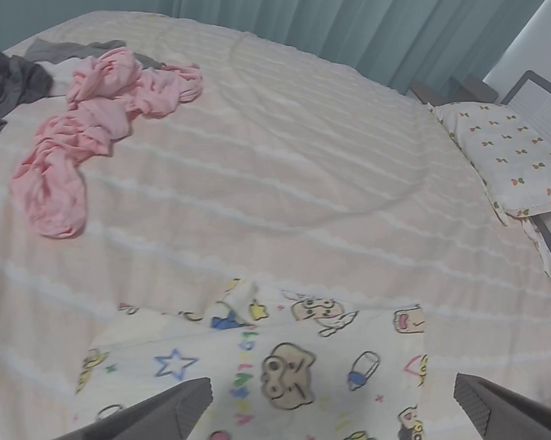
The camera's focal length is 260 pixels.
From where the picture was taken, the point at (227, 230) is about 300 millimetres away.
Looking through the camera, the point at (412, 381) is about 180 millimetres away.
Looking at the point at (436, 432) and the point at (350, 59), what sits nearer the lens is the point at (436, 432).
The camera sees the point at (398, 67) at a depth of 1228 millimetres.
The distance between the lens and the point at (457, 62) is 1139 millimetres.
